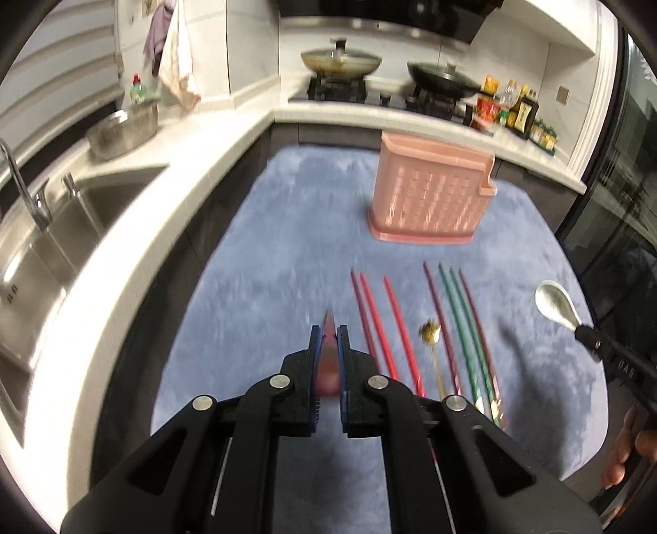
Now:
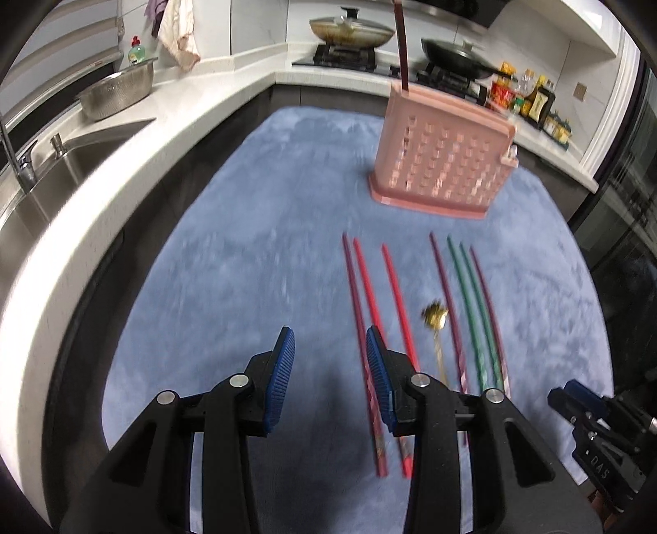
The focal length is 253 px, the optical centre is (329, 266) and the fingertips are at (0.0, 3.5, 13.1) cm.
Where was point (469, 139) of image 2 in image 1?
[450, 179]
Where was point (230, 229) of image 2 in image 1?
[255, 270]
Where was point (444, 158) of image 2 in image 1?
[430, 198]
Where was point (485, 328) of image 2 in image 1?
[474, 339]
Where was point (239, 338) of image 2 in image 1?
[275, 361]
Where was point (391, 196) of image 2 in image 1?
[388, 232]
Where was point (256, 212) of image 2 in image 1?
[276, 255]
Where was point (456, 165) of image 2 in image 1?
[441, 202]
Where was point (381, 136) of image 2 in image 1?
[377, 176]
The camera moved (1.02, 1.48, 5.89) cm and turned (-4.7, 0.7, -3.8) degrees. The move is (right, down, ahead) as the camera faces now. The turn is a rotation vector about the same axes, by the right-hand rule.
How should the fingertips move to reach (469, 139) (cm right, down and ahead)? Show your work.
Same point in image 1: (450, 179)
Lens distortion: too large to triangulate
Estimated depth ~ 22.3 cm
Right of the camera ~ 15.5 cm
Down from the camera ~ -14.1 cm
Offset = (right, down, depth) - fingertips = (15.5, -14.1, 22.3) - (0.0, 3.5, 13.1) = (15.5, -17.6, 9.2) cm
Between the fingers? no
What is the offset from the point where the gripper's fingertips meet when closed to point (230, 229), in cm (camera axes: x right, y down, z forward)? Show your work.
Same point in image 1: (255, 270)
Lens distortion: too large to triangulate
Estimated depth ~ 27.0 cm
Right of the camera ~ -11.3 cm
Down from the camera ~ -4.3 cm
Offset = (right, down, depth) - fingertips = (-11.3, -4.3, 27.0) - (0.0, 3.5, 13.1) = (-11.3, -7.8, 13.9) cm
Between the fingers? no
